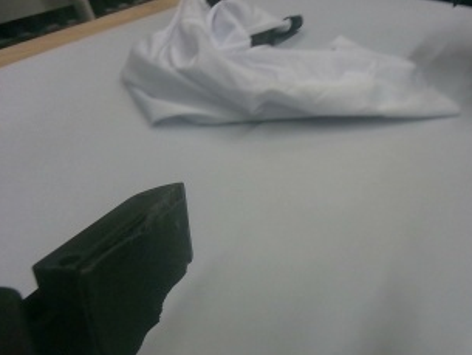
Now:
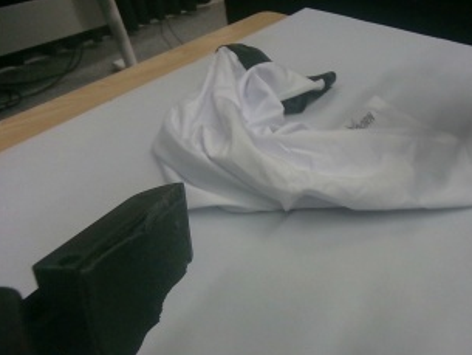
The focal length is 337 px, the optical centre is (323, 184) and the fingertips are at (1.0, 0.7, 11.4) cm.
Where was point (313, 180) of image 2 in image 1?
[276, 83]
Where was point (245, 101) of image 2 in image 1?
[212, 33]
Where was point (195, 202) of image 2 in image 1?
[163, 113]
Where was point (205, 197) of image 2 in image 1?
[170, 108]
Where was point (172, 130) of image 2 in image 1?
[140, 54]
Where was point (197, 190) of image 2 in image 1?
[163, 103]
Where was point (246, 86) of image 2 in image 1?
[213, 20]
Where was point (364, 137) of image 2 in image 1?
[327, 54]
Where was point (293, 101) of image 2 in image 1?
[260, 37]
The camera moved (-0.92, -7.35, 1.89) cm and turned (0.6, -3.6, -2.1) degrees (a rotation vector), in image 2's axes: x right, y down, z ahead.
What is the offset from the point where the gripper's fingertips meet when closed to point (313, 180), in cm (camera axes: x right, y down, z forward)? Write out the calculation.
Same point in image 1: (276, 83)
Lens distortion: small
Without the rotation = (276, 83) rotated by (-0.6, 3.6, 2.1) degrees = (301, 86)
Shift in y = 86 − 180 = -94 px
Pixels from centre = 86 − 184 = -98 px
Depth = (focal length × move down − pixels from centre × move ahead) / shift = (337 × (-7.35) − (-98) × 1.89) / (-94) = (-2476.95 − (-185.22)) / (-94) = -2291.73 / (-94) = 24.4 cm
Right of the camera = (x − centre x) × depth / focal length = (313 − 323) × 24.4 / 337 = -0.7 cm
Down from the camera = (y − centre y) × depth / focal length = (180 − 184) × 24.4 / 337 = -0.3 cm
Offset = (right, down, depth) − fingertips = (-0.7, -0.3, 24.4) − (1.0, 0.7, 11.4) = (-1.7, -1.0, 13.0) cm
Is that point where the fingertips would close? no
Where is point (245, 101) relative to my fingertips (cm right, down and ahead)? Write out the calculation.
Same point in image 1: (212, 33)
Lens distortion: small
Without the rotation = (212, 33) rotated by (-0.6, 3.6, 2.1) degrees = (241, 36)
Shift in y = 36 − 101 = -65 px
Pixels from centre = 36 − 184 = -148 px
Depth = (focal length × move down − pixels from centre × move ahead) / shift = (337 × (-7.35) − (-148) × 1.89) / (-65) = (-2476.95 − (-279.72)) / (-65) = -2197.23 / (-65) = 33.8 cm
Right of the camera = (x − centre x) × depth / focal length = (245 − 323) × 33.8 / 337 = -7.8 cm
Down from the camera = (y − centre y) × depth / focal length = (101 − 184) × 33.8 / 337 = -8.3 cm
Offset = (right, down, depth) − fingertips = (-7.8, -8.3, 33.8) − (1.0, 0.7, 11.4) = (-8.8, -9.0, 22.4) cm
Is that point where the fingertips would close? no
